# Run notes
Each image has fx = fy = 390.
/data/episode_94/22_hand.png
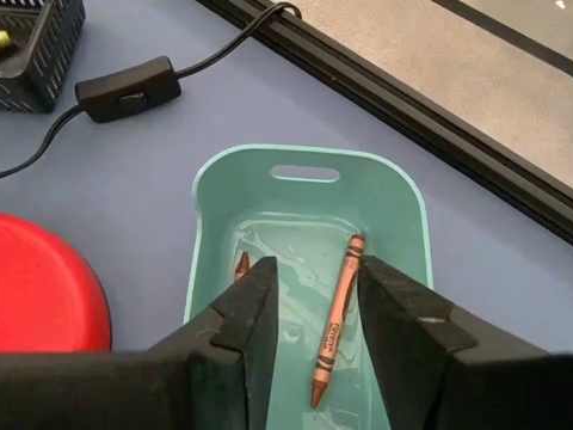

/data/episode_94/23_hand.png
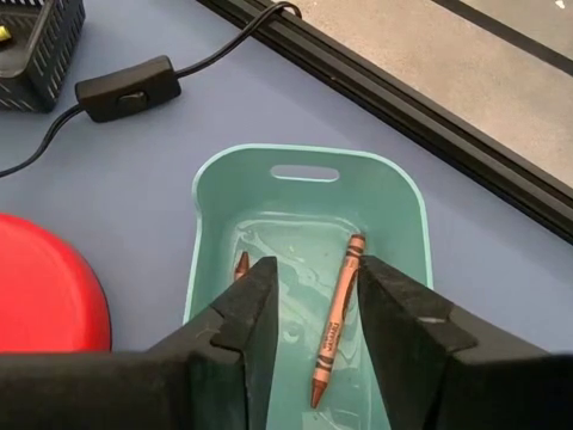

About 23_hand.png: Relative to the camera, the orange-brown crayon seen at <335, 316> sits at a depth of 20.4 centimetres.
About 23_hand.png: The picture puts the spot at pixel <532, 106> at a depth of 128.3 centimetres.
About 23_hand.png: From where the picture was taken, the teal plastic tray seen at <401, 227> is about 18.9 centimetres away.
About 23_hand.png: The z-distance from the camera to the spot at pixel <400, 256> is 19.1 centimetres.
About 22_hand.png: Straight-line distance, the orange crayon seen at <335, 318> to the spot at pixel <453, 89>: 129.7 centimetres.
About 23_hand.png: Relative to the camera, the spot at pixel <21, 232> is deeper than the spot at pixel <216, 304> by 12.0 centimetres.
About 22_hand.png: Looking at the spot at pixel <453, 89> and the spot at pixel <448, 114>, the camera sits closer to the spot at pixel <448, 114>.
